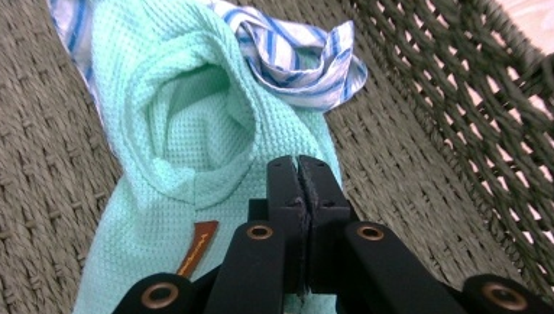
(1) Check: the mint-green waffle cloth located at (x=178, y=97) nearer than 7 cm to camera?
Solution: Nope.
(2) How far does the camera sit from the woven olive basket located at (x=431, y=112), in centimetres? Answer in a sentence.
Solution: The camera is separated from the woven olive basket located at (x=431, y=112) by 17.0 cm.
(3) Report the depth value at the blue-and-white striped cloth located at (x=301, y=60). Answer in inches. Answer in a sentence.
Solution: Looking through the camera, the blue-and-white striped cloth located at (x=301, y=60) is about 6.0 in away.
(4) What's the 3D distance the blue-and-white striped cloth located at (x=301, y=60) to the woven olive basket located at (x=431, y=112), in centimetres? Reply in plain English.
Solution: Straight-line distance, the blue-and-white striped cloth located at (x=301, y=60) to the woven olive basket located at (x=431, y=112): 7.7 cm.
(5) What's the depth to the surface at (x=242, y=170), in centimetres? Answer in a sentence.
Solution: The estimated depth of the surface at (x=242, y=170) from the camera is 12.5 cm.
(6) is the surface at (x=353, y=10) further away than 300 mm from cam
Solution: Nope.
